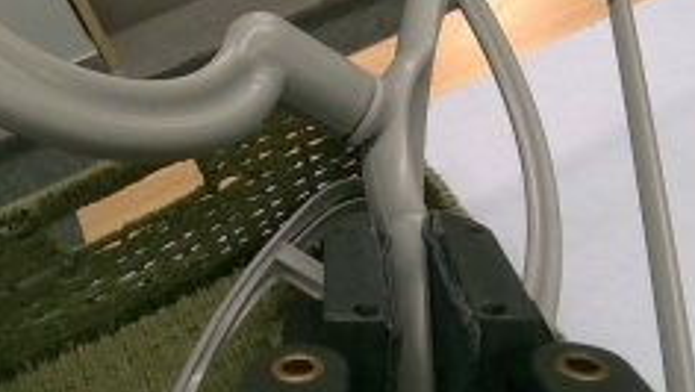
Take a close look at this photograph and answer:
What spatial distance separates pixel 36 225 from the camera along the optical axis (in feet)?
0.977

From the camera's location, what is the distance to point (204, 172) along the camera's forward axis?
326 millimetres

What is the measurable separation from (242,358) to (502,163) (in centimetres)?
20.4

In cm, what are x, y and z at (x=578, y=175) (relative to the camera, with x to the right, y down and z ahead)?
(14.4, -1.3, 40.2)

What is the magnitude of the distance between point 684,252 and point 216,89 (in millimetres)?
351

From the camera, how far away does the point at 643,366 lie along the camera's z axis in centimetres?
32.3

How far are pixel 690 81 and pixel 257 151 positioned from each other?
306 mm

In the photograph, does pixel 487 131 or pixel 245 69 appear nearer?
pixel 245 69

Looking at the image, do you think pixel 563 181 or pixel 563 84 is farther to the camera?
pixel 563 84

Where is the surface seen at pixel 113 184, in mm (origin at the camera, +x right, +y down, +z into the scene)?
(-112, -5, 303)

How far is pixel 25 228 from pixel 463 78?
1.044 feet

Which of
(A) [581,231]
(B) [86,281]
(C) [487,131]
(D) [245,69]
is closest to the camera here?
(D) [245,69]

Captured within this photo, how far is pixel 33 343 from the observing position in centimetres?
34.3

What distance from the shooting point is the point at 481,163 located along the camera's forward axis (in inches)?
16.36

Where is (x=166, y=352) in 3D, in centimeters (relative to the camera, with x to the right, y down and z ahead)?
(-10.1, 8.7, 34.8)

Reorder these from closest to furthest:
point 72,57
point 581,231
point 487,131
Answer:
point 581,231 → point 487,131 → point 72,57

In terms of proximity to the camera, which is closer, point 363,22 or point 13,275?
point 13,275

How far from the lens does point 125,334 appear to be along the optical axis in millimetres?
357

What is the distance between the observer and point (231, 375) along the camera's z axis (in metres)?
0.335

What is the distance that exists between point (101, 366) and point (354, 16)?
1.275 metres

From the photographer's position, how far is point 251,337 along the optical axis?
0.348 meters

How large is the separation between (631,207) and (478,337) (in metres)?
0.347

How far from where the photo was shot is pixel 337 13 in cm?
151.5
